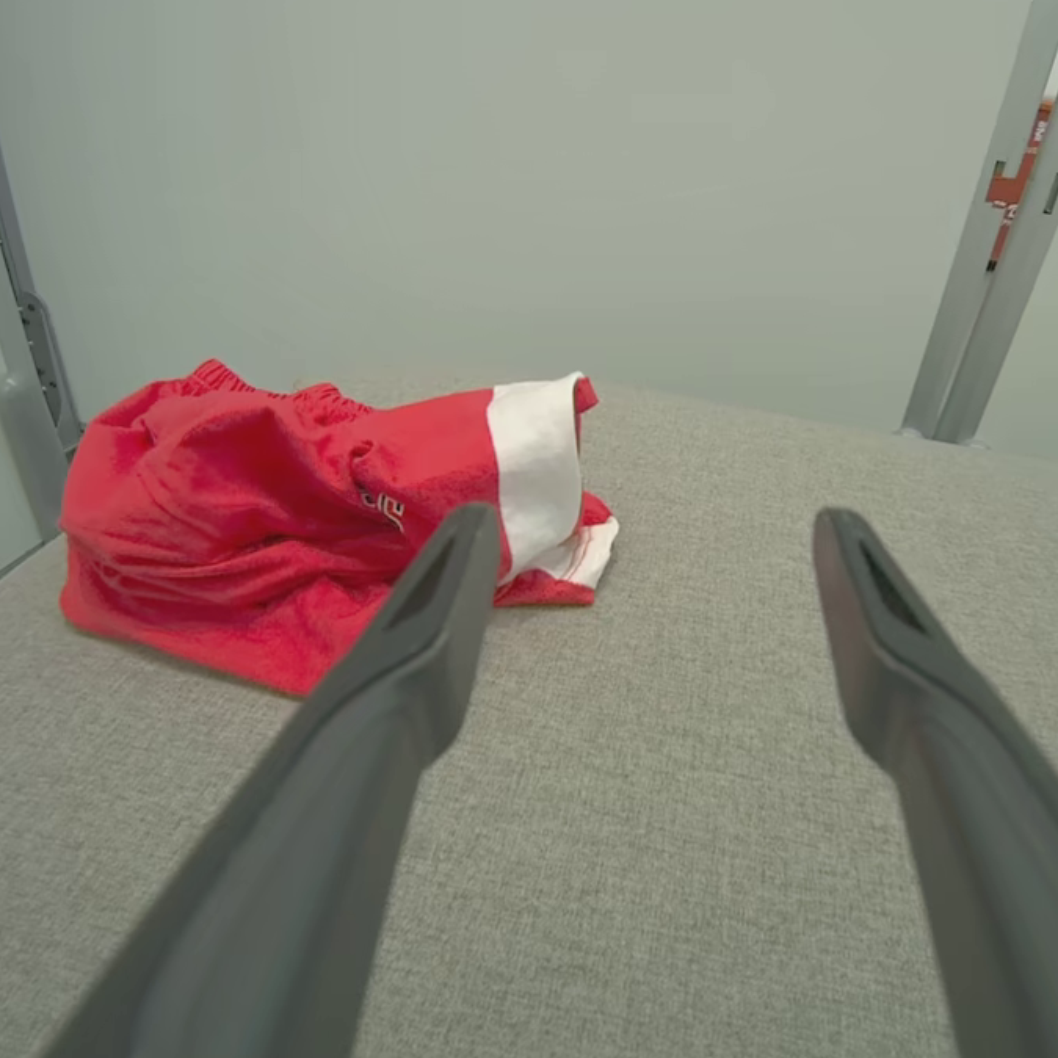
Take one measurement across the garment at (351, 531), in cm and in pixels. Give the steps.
Physical size ≈ 18.8 cm
Edges: (61, 520), (613, 541)
Size in the image = √((613 − 61)² + (541 − 520)²) = 552 px
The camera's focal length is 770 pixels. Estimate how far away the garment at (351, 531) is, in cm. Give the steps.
Depth = focal length × physical size ÷ size in the image = 770 × 18.8 ÷ 552 = 26.2 cm
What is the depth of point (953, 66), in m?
0.62
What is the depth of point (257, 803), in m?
0.06
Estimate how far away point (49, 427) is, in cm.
68.6
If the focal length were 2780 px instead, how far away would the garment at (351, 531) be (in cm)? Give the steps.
Depth = focal length × physical size ÷ size in the image = 2780 × 18.8 ÷ 552 = 94.7 cm
